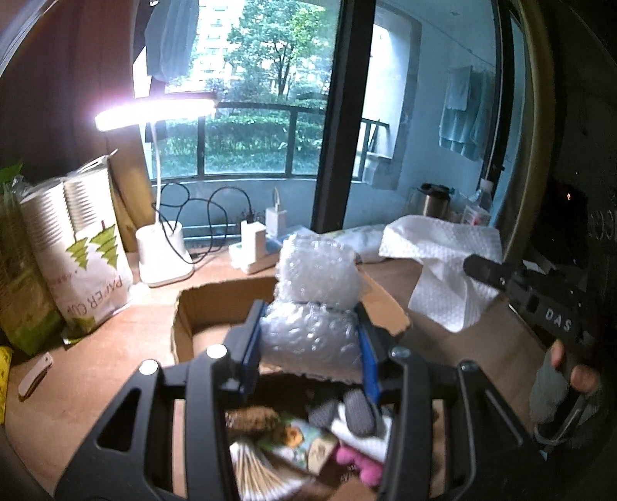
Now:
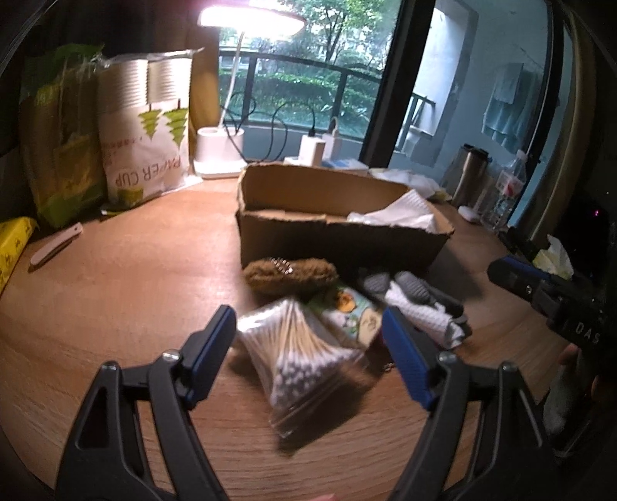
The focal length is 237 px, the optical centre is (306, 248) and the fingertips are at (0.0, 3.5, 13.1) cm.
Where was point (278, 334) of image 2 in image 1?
[235, 477]
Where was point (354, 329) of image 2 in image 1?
[303, 461]
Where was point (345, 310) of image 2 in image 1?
[293, 445]
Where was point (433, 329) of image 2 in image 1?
[378, 460]
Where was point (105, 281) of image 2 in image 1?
[85, 418]
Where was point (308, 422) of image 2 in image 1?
out of view
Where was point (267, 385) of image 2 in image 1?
out of view
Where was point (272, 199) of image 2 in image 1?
[215, 315]
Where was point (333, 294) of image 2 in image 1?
[281, 431]
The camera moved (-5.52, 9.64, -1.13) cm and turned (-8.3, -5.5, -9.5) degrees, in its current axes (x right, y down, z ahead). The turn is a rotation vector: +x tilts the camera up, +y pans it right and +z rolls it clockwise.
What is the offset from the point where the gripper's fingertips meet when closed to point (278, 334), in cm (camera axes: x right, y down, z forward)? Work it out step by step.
Same point in image 1: (235, 477)
Lens distortion: too large to triangulate
Depth ≈ 16.0 cm
Right of the camera ≈ -2.0 cm
Down from the camera ≈ 6.1 cm
From the fingertips = (right, down, depth) − fingertips = (-2.0, 6.1, 16.0) − (0.0, 3.5, 13.1) = (-2.0, 2.6, 2.9) cm
Between the fingers? no
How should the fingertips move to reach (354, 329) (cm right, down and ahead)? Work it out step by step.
Same point in image 1: (303, 461)
Lens distortion: too large to triangulate
Depth ≈ 18.2 cm
Right of the camera ≈ 3.9 cm
Down from the camera ≈ 6.6 cm
From the fingertips = (right, down, depth) − fingertips = (3.9, 6.6, 18.2) − (0.0, 3.5, 13.1) = (3.9, 3.1, 5.1) cm
Between the fingers? no
